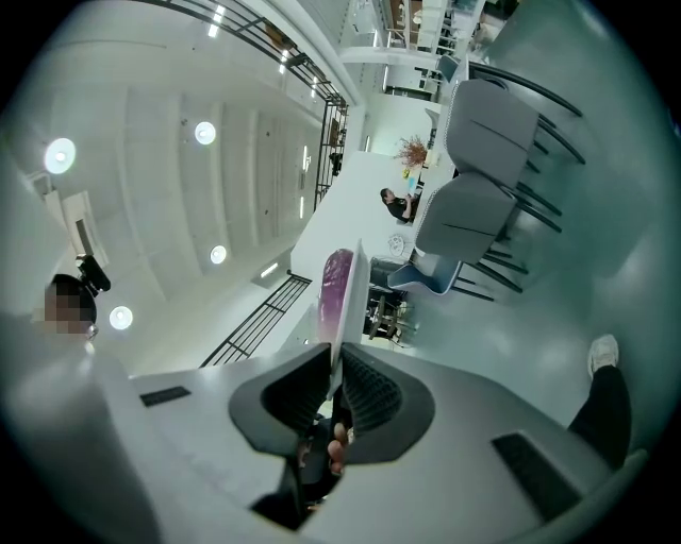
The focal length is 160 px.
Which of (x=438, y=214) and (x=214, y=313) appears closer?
(x=438, y=214)

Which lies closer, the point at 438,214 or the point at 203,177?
the point at 438,214

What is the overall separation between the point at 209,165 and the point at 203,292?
13.576 feet

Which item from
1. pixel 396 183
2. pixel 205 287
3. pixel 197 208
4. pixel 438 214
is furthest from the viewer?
pixel 205 287

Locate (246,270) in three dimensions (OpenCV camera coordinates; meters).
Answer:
(-3.628, 0.067, 5.823)

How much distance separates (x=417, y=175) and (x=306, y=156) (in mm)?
7620

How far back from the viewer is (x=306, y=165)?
24.400 feet

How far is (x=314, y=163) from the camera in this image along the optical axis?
7314 mm

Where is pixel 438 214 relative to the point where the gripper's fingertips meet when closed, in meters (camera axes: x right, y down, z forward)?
(0.421, -0.279, 0.476)

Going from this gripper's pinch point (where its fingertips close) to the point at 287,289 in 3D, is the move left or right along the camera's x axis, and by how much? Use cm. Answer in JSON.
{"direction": "left", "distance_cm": 175.3}

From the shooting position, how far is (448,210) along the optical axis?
562 mm

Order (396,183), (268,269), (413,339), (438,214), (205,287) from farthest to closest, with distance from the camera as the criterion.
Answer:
(268,269) → (205,287) → (396,183) → (413,339) → (438,214)

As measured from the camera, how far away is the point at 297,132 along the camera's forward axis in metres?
6.004

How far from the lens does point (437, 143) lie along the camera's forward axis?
858 millimetres

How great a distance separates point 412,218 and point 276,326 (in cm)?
407.6

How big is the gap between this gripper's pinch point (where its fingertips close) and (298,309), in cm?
479.0

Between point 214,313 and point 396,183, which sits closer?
point 396,183

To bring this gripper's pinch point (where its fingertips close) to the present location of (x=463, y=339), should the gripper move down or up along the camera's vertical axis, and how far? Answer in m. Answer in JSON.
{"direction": "down", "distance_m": 0.647}

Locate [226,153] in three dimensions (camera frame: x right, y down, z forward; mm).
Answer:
(-3725, -3827, 3989)

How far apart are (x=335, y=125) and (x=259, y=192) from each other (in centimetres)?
399.3

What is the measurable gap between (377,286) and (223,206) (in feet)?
18.973

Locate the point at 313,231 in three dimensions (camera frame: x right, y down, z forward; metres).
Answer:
(-0.765, -1.144, 4.767)

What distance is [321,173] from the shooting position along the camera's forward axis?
5556 millimetres

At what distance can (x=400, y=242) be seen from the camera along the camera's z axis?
3.709 m

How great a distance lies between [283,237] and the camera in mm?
8357

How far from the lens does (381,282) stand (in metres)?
3.974

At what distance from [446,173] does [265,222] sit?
25.221ft
